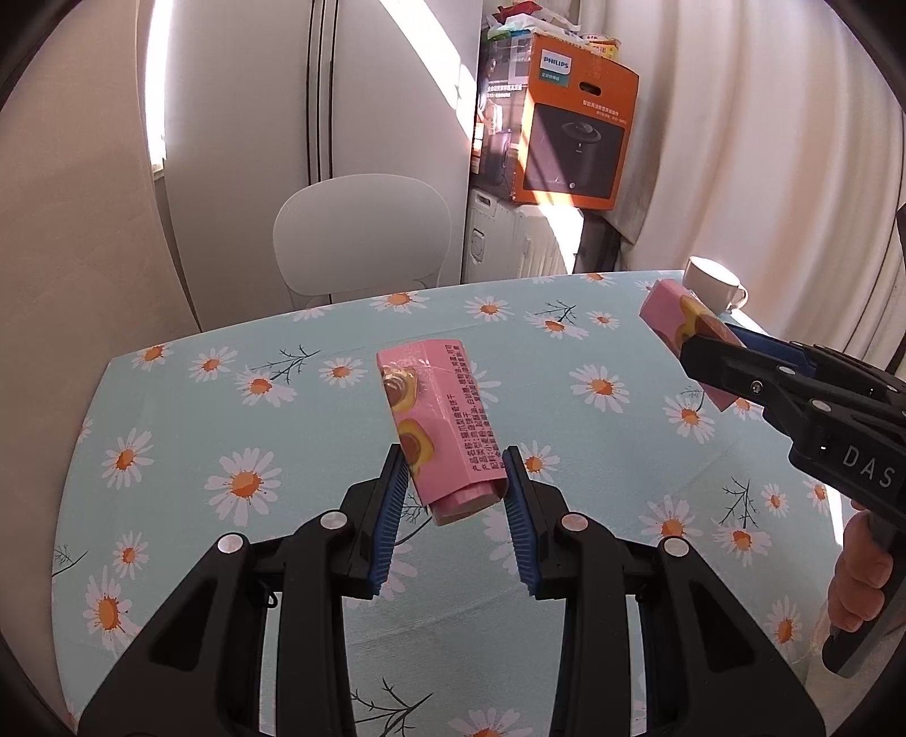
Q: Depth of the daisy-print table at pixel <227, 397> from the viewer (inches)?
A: 10.2 in
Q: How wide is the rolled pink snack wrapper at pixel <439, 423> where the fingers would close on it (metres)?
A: 0.029 m
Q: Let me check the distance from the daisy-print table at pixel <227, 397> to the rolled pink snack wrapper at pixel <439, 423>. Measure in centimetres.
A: 24.5 cm
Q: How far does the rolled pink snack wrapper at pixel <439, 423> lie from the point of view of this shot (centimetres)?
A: 10.6 cm
